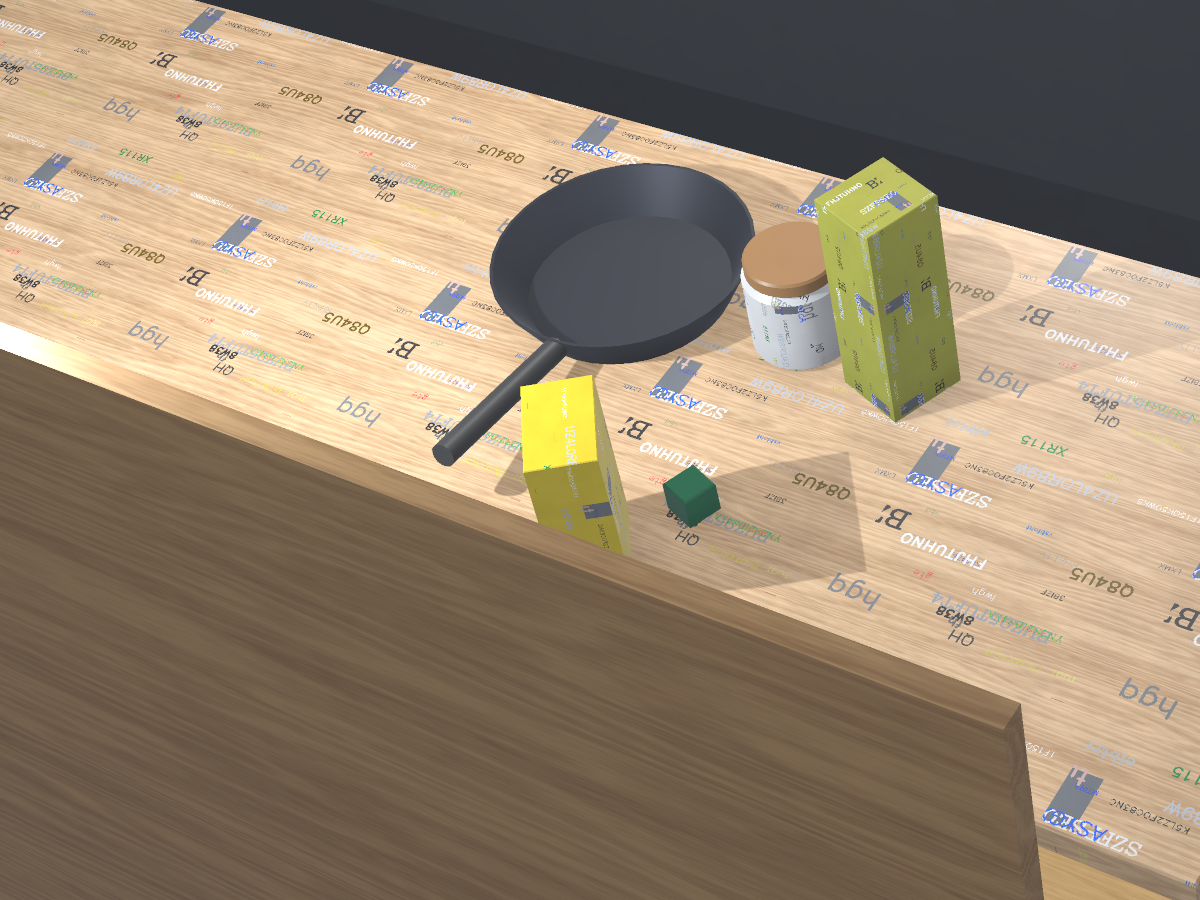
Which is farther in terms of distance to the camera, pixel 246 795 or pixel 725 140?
pixel 725 140

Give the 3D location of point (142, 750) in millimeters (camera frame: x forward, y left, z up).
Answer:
(2184, 372, -244)

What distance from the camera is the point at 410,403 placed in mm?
2367

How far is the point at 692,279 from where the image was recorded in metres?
2.404

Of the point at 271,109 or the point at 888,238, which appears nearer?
the point at 888,238

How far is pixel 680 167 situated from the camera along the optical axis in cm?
245.1

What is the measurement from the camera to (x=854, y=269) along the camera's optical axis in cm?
214.5

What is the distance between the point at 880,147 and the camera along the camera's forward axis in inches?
109.80

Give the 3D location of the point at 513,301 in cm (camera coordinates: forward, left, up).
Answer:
(239.9, 7.7, 13.3)

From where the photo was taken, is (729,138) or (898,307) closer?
(898,307)

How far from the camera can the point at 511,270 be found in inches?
95.47

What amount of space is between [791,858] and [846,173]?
1.303 metres

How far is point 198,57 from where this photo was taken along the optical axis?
278.7cm

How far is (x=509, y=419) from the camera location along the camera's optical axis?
2330 millimetres

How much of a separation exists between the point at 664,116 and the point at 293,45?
1.414 ft

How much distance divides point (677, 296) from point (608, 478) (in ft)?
1.087

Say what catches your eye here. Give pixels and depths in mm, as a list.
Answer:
- pan (611,274): 2429 mm
- jar (789,297): 2242 mm

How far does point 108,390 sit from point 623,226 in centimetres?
81.0
